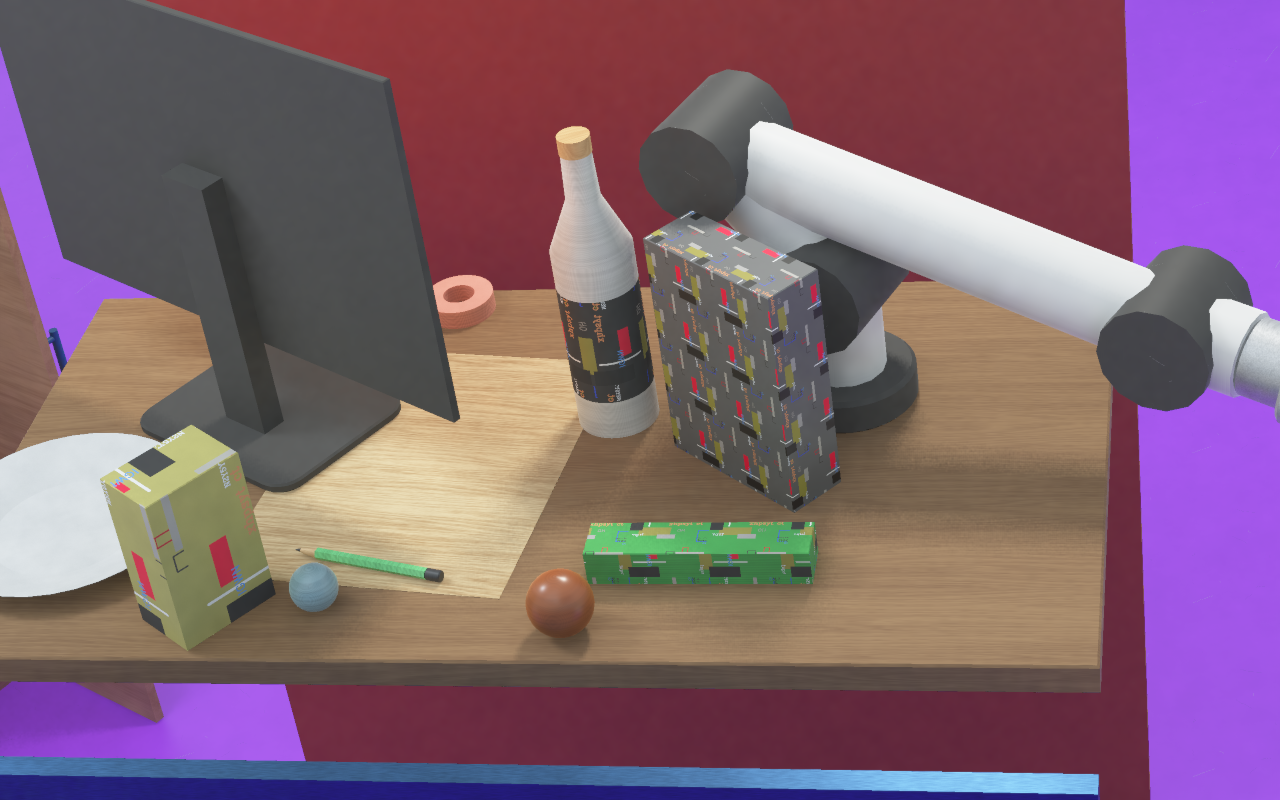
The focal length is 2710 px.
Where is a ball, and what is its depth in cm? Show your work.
Position in the image: (560, 603)
Edges: (525, 603), (594, 603)
Size in pixels = 594 − 525 = 69 px
True size ≈ 5.7 cm
Distance = focal length × true size ÷ size in pixels = 2710 × 5.7 ÷ 69 = 223.9 cm
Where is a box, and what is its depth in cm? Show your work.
Position in the image: (701, 553)
Edges: (583, 553), (817, 553)
Size in pixels = 817 − 583 = 234 px
True size ≈ 20.1 cm
Distance = focal length × true size ÷ size in pixels = 2710 × 20.1 ÷ 234 = 232.8 cm
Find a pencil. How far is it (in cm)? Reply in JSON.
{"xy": [375, 564], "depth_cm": 237.8}
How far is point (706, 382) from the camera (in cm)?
238.4
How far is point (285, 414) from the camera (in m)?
2.587
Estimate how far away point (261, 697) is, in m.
3.684
